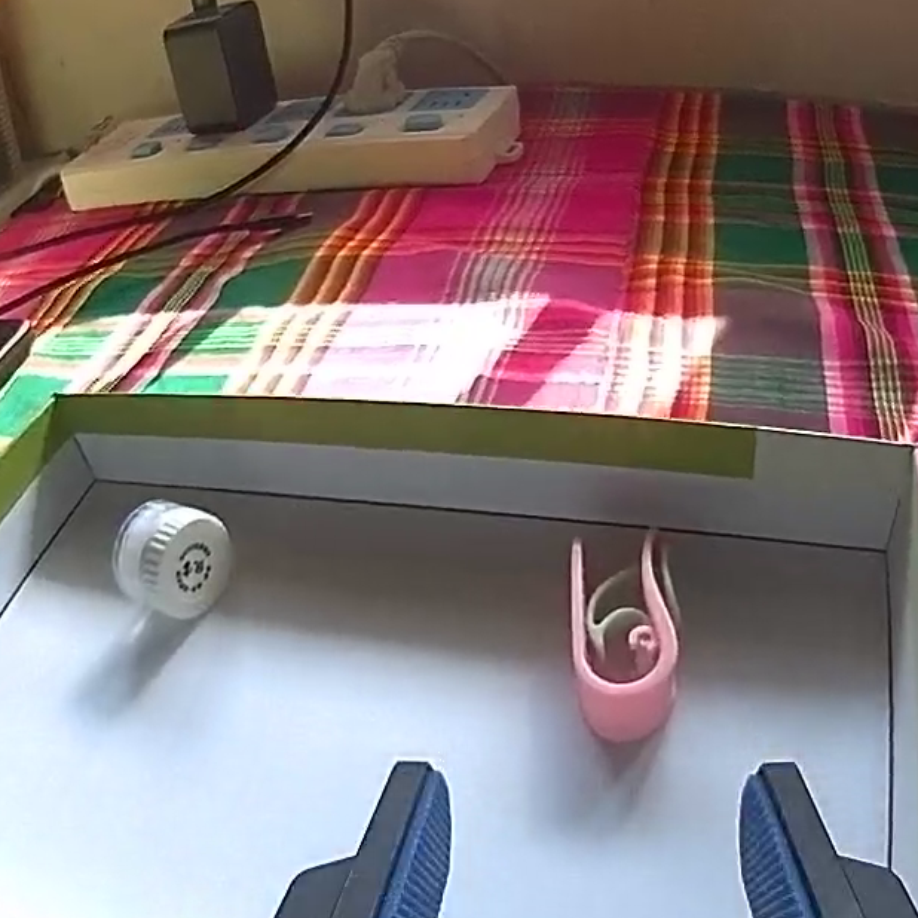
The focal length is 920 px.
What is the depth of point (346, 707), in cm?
19.8
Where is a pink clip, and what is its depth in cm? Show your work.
Position in the image: (621, 643)
Edge pixels: (571, 642), (676, 633)
Size in pixels = sqrt((676 - 571)**2 + (642 - 633)**2) = 105 px
Actual size ~ 2.3 cm
Depth = focal length * actual size / size in pixels = 920 * 2.3 / 105 = 20.2 cm
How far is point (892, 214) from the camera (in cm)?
35.5
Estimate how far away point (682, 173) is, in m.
0.387
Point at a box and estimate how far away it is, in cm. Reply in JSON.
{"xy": [134, 785], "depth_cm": 18.6}
